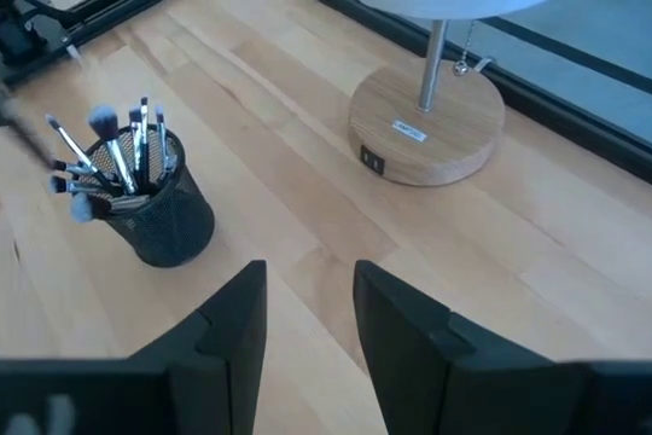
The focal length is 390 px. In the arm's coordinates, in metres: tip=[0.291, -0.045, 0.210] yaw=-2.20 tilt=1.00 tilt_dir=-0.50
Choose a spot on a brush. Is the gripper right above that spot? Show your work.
Brush: pixel (103, 120)
Spot straight below the gripper: (352, 416)
Offset right in the picture ~ -0.151 m
Offset up in the picture ~ 0.171 m
Picture right, in the arm's axes = (cos(yaw), sin(yaw)) = (cos(-2.20), sin(-2.20)) = (-0.589, -0.808)
Picture up, in the arm's axes = (-sin(yaw), cos(yaw)) = (0.808, -0.589)
Move = offset right * picture right + offset up * picture up = -0.151 * (-0.589, -0.808) + 0.171 * (0.808, -0.589) = (0.227, 0.021) m
Target = tip + move = (0.291, -0.045) + (0.227, 0.021) = (0.518, -0.024) m
Distance to move = sqrt(0.227**2 + 0.021**2) = 0.228 m
Lined up (within 0.02 m)? 0.228 >= 0.02, so no
